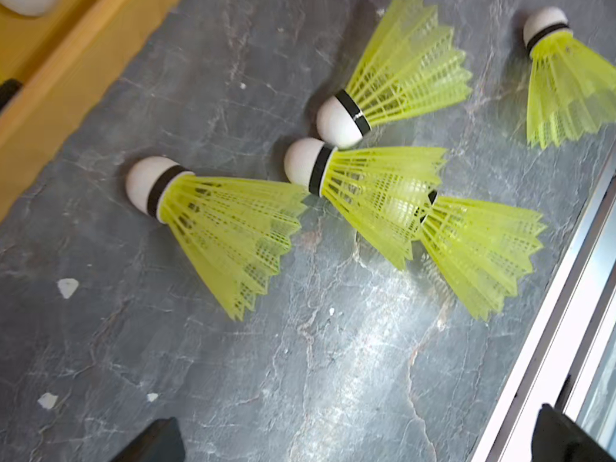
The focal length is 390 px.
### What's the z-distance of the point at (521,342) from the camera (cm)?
24.4 cm

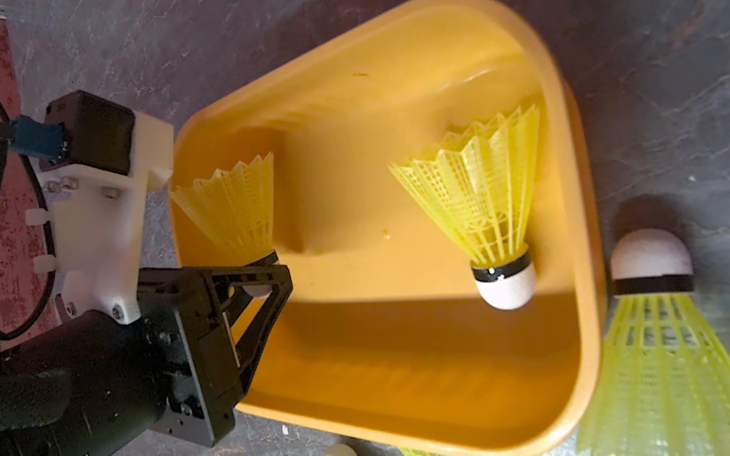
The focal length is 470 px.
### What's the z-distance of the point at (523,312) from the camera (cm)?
22.9 cm

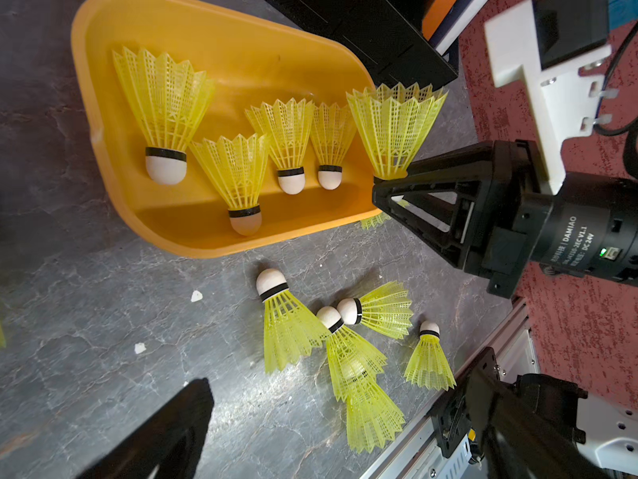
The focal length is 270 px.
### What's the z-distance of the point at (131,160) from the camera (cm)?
21.4 cm

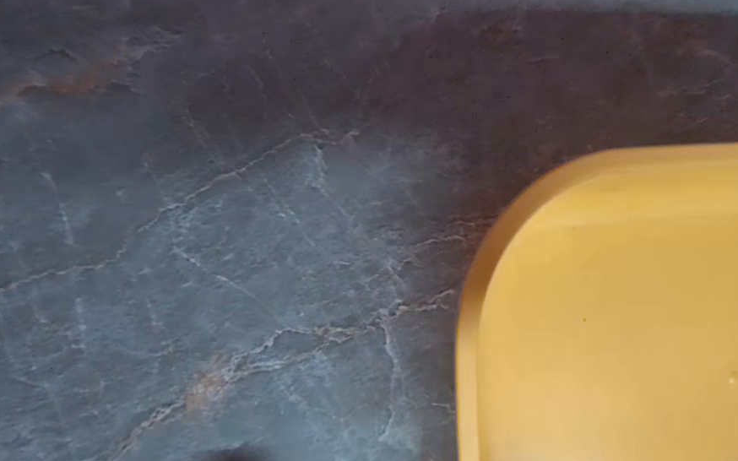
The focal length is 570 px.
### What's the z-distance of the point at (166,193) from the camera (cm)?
21.0 cm

